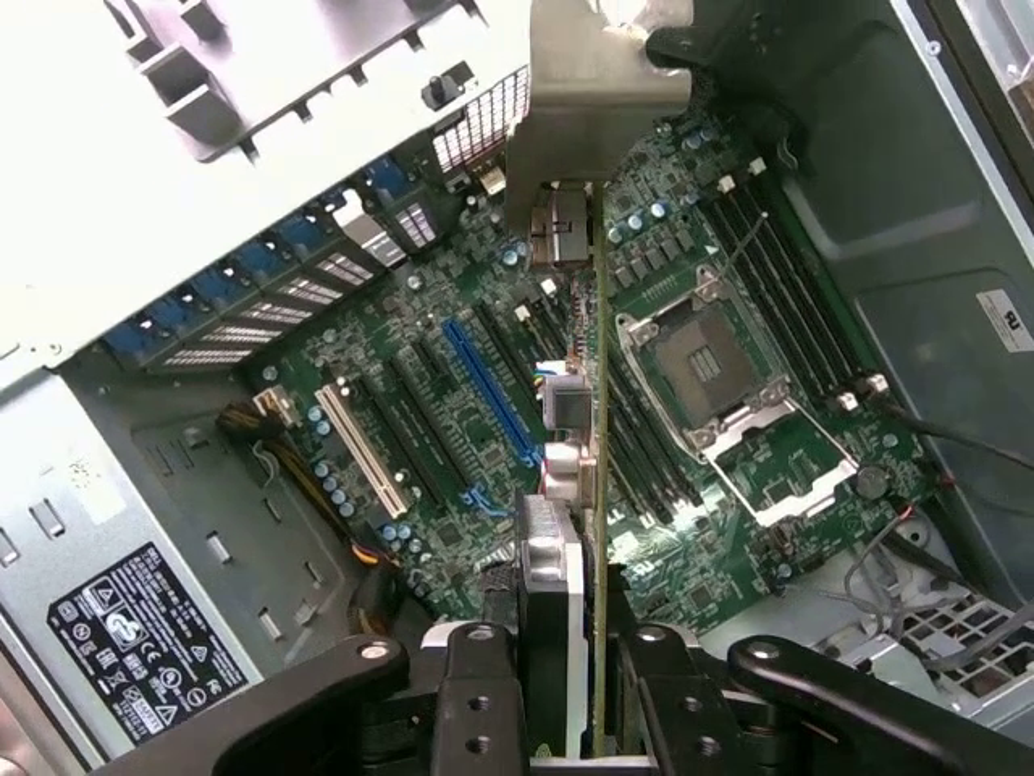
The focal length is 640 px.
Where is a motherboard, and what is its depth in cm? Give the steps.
Pixel: (755, 459)
Opposite edges: (467, 205), (731, 615)
Size in pixels = sqrt((731 - 467)^2 + (615 - 205)^2) = 488 px
Real size: about 29.3 cm
Depth = focal length * real size / size in pixels = 640 * 29.3 / 488 = 38.4 cm
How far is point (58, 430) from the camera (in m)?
0.230
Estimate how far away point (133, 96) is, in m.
0.381
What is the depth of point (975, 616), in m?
0.370
